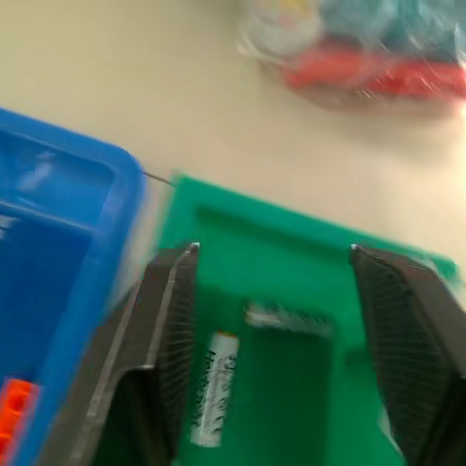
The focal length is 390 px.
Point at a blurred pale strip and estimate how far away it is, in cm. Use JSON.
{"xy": [285, 316], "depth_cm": 19.4}
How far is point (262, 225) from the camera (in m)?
0.140
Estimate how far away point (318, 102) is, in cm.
28.3
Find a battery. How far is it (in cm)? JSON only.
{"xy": [211, 400], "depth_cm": 17.8}
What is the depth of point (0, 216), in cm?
17.9
